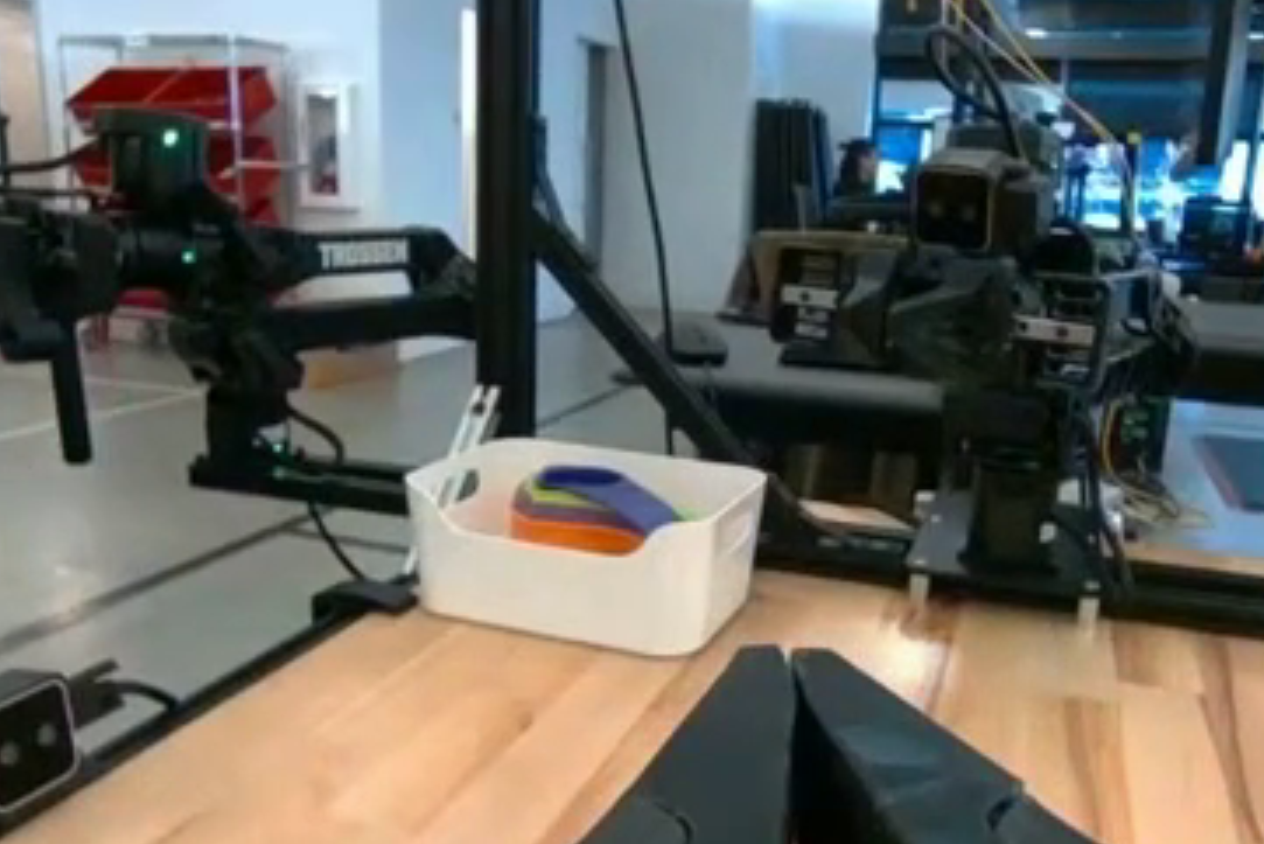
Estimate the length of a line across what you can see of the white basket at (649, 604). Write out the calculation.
Real size ≈ 20.0 cm
Edge pixels: (415, 521), (752, 569)
Apparent size = sqrt((752 - 415)^2 + (569 - 521)^2) = 340 px
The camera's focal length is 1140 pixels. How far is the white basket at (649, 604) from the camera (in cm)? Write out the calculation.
Distance from the camera = focal length * real size / apparent size = 1140 * 20.0 / 340 = 67.1 cm
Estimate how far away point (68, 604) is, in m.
2.784
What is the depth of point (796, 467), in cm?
114.0
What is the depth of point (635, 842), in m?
0.067
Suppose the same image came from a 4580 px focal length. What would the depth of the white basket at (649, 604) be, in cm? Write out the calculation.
Distance from the camera = focal length * real size / apparent size = 4580 * 20.0 / 340 = 269.4 cm
